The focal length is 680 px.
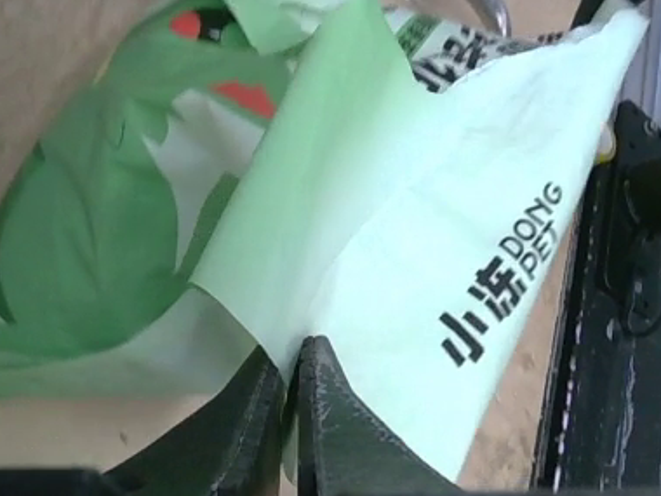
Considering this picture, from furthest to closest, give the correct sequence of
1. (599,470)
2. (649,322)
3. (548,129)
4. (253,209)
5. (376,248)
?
(649,322) → (599,470) → (548,129) → (376,248) → (253,209)

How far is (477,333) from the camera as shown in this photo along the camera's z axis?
172 millimetres

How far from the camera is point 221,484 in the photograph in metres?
0.07

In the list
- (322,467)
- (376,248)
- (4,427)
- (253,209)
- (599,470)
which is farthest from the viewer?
(599,470)

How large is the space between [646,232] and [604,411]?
0.537 feet

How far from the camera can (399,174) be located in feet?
0.57

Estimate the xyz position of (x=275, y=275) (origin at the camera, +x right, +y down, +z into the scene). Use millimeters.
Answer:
(-11, 6, 140)

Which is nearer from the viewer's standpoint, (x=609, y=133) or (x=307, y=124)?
(x=307, y=124)

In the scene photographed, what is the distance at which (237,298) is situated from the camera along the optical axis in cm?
13.5

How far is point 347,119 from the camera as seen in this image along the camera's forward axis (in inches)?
6.32

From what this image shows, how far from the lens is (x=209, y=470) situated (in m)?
0.08

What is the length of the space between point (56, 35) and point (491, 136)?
0.785 feet

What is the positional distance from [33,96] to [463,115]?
0.727 feet

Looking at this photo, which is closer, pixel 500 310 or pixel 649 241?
pixel 500 310

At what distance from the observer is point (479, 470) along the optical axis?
16.82 inches

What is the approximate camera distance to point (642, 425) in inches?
20.57

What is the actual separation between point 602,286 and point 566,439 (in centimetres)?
13.2

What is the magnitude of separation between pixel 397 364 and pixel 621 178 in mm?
492

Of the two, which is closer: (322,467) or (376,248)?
(322,467)

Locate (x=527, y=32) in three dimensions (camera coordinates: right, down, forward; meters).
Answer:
(0.169, -0.185, 0.576)

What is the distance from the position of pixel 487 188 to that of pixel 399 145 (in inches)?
1.25

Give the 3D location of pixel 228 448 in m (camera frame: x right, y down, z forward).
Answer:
(-0.013, 0.026, 0.087)

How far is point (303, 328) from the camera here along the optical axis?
14.5 cm
